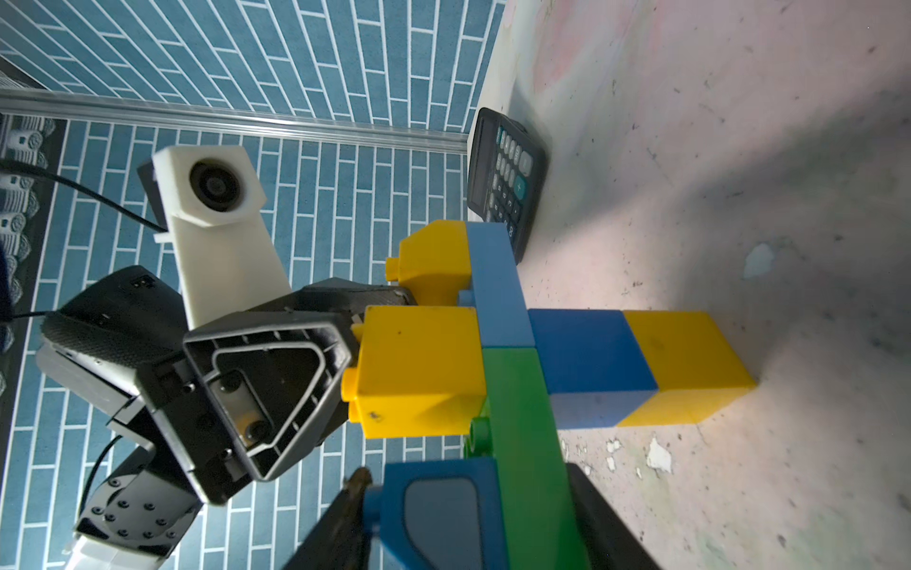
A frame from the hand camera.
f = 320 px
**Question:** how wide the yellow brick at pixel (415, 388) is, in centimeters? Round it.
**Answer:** About 4 cm.

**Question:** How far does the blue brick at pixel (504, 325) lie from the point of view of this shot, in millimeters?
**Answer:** I'd say 112 mm.

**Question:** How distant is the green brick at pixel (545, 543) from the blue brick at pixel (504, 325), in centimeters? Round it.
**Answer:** Looks like 6 cm.

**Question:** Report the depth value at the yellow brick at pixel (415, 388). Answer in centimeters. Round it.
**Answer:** The depth is 10 cm.

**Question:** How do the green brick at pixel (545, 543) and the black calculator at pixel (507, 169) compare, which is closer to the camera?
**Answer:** I'd say the green brick.

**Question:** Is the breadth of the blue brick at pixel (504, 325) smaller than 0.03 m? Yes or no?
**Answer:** yes

